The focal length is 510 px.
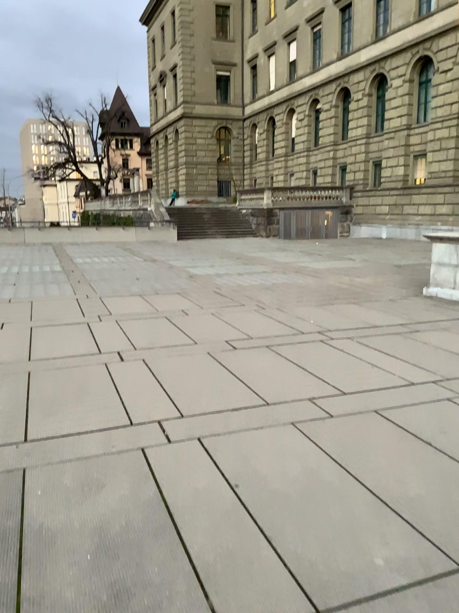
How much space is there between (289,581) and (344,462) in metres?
1.17

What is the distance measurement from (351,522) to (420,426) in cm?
145

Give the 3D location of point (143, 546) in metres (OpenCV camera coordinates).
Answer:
(-0.40, 1.17, 2.41)

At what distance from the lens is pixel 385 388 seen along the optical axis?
4668 mm

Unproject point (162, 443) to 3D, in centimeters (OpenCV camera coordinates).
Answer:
(-46, 100, 354)

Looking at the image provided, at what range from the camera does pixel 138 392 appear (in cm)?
448

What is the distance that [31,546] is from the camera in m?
2.44

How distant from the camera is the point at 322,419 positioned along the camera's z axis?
3.95 m

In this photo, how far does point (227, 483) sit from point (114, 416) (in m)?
1.30

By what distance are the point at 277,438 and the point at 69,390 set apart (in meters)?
2.01

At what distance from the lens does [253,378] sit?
16.2 feet

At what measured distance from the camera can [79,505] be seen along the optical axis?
9.06ft

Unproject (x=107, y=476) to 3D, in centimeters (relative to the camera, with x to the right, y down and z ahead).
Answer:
(-73, 107, 307)

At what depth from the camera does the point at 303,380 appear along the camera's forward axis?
16.1 feet

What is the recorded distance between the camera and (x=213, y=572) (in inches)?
88.7

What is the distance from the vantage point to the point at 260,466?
3.19m

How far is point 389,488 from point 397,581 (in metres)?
0.78

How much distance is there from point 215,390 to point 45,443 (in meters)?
1.58
